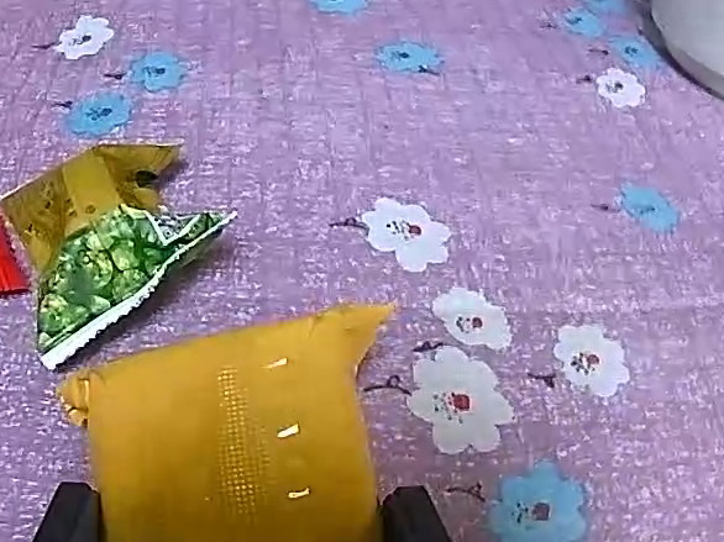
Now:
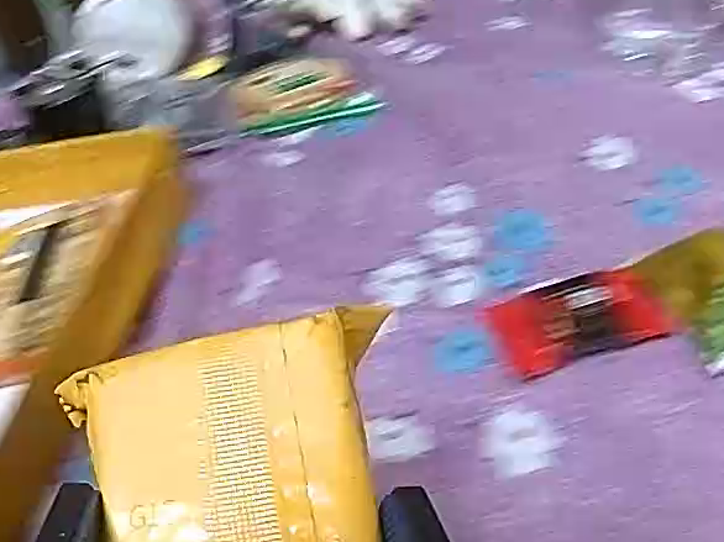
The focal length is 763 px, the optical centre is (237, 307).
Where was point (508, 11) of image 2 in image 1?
out of view
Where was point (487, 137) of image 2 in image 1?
out of view
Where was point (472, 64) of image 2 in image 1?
out of view
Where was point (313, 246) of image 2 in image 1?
out of view
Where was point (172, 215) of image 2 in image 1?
out of view
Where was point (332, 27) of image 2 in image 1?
out of view
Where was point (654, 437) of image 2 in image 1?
out of view
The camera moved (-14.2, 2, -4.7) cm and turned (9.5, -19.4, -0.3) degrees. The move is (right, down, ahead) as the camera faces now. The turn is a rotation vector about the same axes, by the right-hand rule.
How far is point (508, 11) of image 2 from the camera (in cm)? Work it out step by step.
Match in image 1: out of view, so can't triangulate
Depth by eye: about 48.2 cm
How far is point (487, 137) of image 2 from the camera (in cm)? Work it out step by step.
Match in image 1: out of view, so can't triangulate
Depth by eye: about 36.6 cm
